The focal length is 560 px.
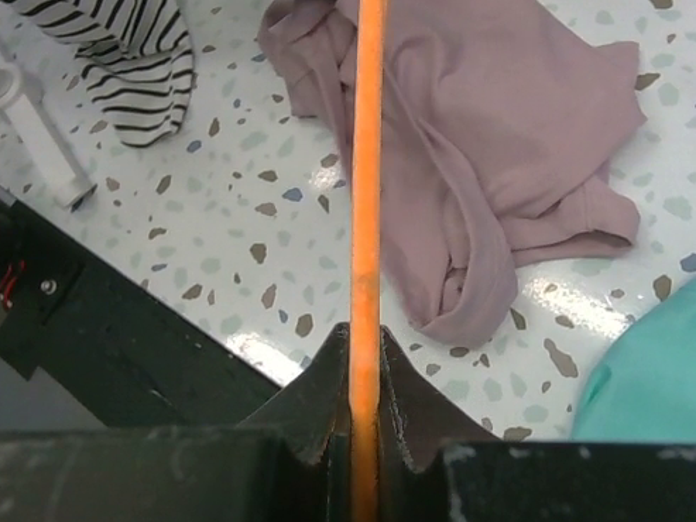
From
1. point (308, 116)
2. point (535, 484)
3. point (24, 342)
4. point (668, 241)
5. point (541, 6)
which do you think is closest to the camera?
point (535, 484)

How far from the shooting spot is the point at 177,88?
540 mm

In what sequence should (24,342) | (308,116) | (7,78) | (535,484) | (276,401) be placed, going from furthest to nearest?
(7,78), (24,342), (308,116), (276,401), (535,484)

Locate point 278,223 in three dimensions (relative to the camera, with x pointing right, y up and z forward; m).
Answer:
(-0.058, 0.032, 0.472)

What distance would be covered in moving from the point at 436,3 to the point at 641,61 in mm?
164

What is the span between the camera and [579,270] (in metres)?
0.381

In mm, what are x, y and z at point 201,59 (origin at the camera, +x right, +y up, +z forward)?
(-144, 197, 550)

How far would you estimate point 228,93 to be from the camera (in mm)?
527

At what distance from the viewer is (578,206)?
0.369 meters

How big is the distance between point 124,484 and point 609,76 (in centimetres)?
42.8

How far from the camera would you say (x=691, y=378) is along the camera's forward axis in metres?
0.323

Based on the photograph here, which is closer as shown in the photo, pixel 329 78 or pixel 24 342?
pixel 329 78

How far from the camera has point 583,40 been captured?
40.8 centimetres

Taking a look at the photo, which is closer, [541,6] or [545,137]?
[545,137]

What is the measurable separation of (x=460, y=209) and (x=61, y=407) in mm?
383

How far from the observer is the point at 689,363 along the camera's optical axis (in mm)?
325

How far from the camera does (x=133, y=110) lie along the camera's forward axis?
0.538m

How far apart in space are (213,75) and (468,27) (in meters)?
0.247

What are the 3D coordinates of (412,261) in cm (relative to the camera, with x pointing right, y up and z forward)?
(5.0, -0.1, 42.3)

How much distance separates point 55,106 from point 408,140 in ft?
1.335

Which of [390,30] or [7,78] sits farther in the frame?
[7,78]

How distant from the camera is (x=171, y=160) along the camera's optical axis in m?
0.530

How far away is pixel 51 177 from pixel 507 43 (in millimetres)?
437
